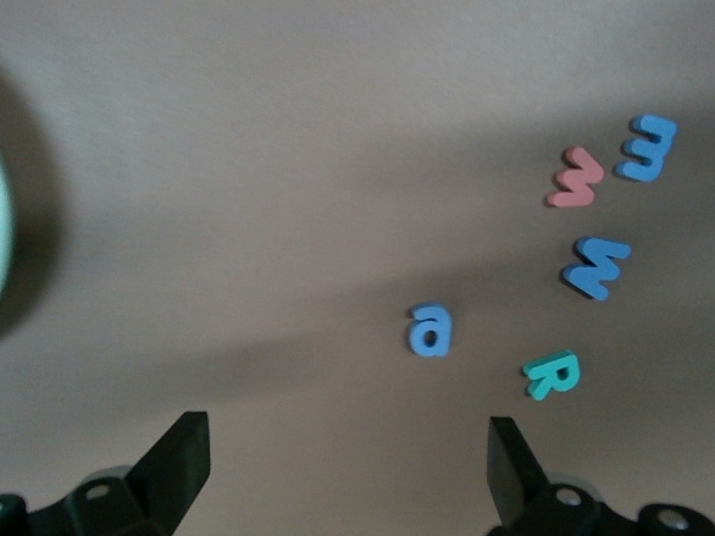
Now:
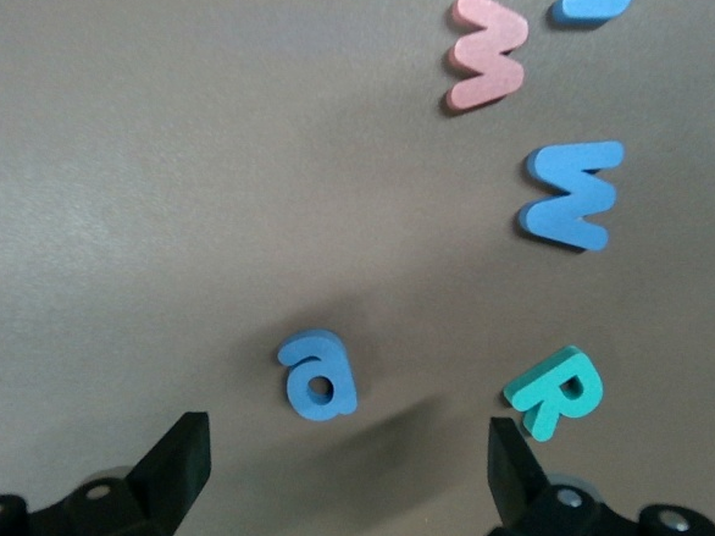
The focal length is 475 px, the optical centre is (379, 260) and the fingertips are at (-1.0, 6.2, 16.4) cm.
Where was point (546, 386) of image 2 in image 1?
[548, 369]
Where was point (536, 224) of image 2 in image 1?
[572, 277]
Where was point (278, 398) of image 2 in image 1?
[402, 337]
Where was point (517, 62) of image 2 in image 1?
[592, 190]
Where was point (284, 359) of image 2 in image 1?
[417, 316]
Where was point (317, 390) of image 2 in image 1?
[428, 338]
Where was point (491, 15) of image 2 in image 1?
[587, 162]
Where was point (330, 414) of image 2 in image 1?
[430, 354]
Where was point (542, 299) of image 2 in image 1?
[561, 319]
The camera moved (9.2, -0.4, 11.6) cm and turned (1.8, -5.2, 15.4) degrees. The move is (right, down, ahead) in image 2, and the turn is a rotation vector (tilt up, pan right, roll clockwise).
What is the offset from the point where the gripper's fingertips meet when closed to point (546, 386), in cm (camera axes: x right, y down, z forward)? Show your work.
In image 1: (548, 369)
Lens distortion: small
Without the rotation = (548, 369) rotated by (-1.8, 5.2, -15.4) degrees = (626, 332)
Disparity in x = 626 − 546 = 80 px
Pixels from centre = 626 − 379 = 247 px
Depth = (focal length × move right − pixels from centre × move ahead) ÷ disparity = (475 × 9.2 − 247 × 11.6) ÷ 80 = (4370 − 2865.2) ÷ 80 = 1504.8 ÷ 80 = 18.8 cm
Right of the camera = (x − centre x) × depth ÷ focal length = (546 − 379) × 18.8 ÷ 475 = 6.6 cm
Down from the camera = (y − centre y) × depth ÷ focal length = (386 − 260) × 18.8 ÷ 475 = 5.0 cm
Offset = (right, down, depth) − fingertips = (6.6, 5.0, 18.8) − (-1.0, 6.2, 16.4) = (7.6, -1.2, 2.4) cm
Is that point where the fingertips would close? no
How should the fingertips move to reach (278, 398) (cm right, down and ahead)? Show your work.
In image 1: (402, 337)
Lens distortion: small
Without the rotation = (402, 337) rotated by (-1.8, 5.2, -15.4) degrees = (467, 338)
Disparity in x = 467 − 278 = 189 px
Pixels from centre = 467 − 379 = 88 px
Depth = (focal length × move right − pixels from centre × move ahead) ÷ disparity = (475 × 9.2 − 88 × 11.6) ÷ 189 = (4370 − 1020.8) ÷ 189 = 3349.2 ÷ 189 = 17.7 cm
Right of the camera = (x − centre x) × depth ÷ focal length = (278 − 379) × 17.7 ÷ 475 = -3.8 cm
Down from the camera = (y − centre y) × depth ÷ focal length = (398 − 260) × 17.7 ÷ 475 = 5.1 cm
Offset = (right, down, depth) − fingertips = (-3.8, 5.1, 17.7) − (-1.0, 6.2, 16.4) = (-2.8, -1.1, 1.3) cm
Is that point where the fingertips would close? maybe
